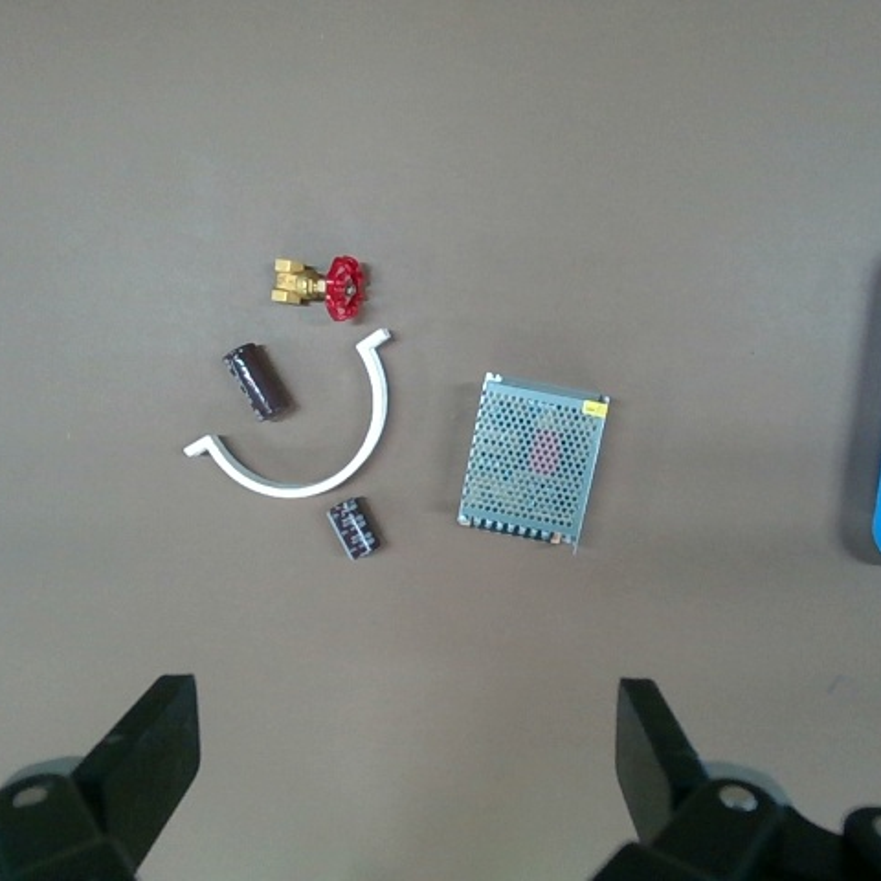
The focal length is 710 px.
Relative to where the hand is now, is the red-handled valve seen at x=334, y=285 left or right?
Left!

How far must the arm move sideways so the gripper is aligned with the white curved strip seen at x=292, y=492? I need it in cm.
Best guess: 12.4 cm to the left.

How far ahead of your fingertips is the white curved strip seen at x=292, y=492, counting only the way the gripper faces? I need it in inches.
17.0 in ahead.

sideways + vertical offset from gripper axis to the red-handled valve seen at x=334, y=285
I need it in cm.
Shift 8.1 cm to the left and 15.4 cm up.

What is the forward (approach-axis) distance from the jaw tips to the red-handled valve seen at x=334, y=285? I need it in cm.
40.2 cm or so.

